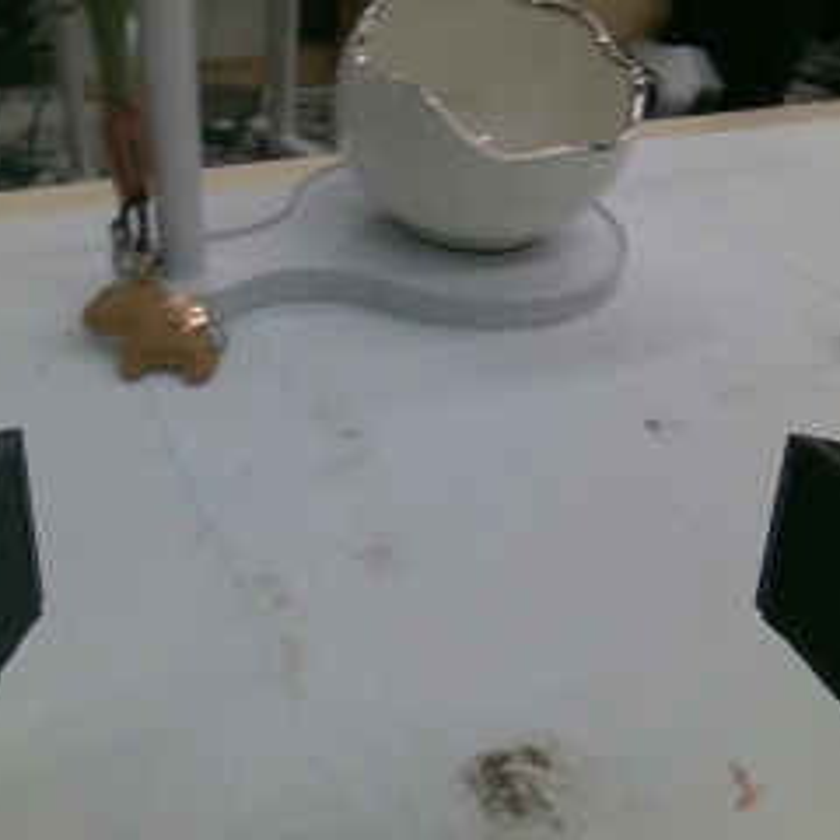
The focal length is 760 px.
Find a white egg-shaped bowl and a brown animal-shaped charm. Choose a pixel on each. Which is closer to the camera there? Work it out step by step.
White egg-shaped bowl: at (488, 96), depth ≈ 38.6 cm
Brown animal-shaped charm: at (155, 323), depth ≈ 29.4 cm
Comparison: 29.4 < 38.6
Closer: brown animal-shaped charm
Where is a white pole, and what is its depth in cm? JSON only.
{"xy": [176, 43], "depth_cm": 26.3}
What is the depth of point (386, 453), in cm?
26.4
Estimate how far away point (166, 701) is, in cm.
18.9
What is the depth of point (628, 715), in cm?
19.3
